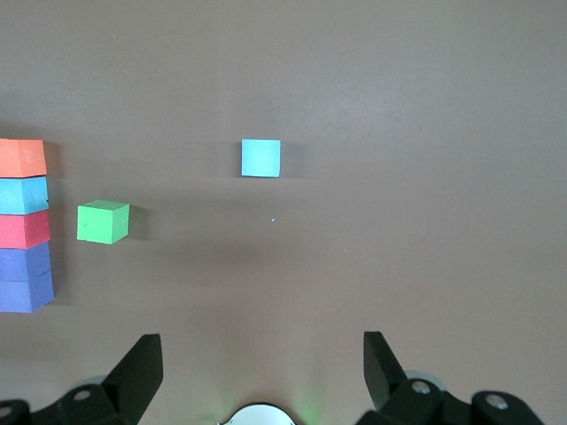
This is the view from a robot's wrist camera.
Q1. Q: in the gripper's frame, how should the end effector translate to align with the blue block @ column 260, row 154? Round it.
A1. 2 centimeters left; 11 centimeters up.

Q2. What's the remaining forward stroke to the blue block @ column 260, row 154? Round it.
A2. 40 centimeters.

